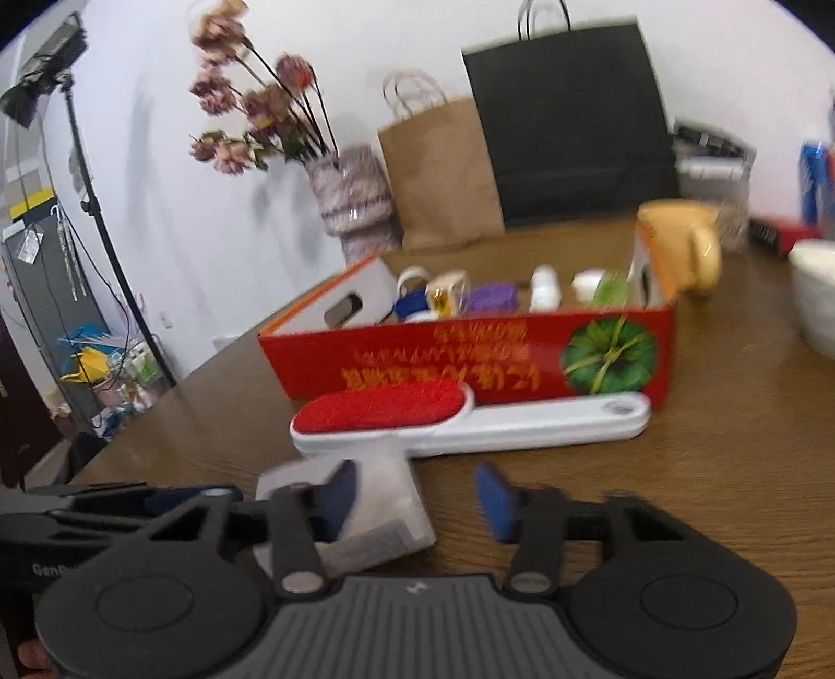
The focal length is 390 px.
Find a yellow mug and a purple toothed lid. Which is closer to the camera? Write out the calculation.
Yellow mug: at (685, 227), depth ≈ 29.4 cm
Purple toothed lid: at (497, 295), depth ≈ 39.1 cm
Depths: 29.4 < 39.1
Answer: yellow mug
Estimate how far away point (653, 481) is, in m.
0.173
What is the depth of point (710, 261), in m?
0.271
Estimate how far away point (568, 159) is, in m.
0.427
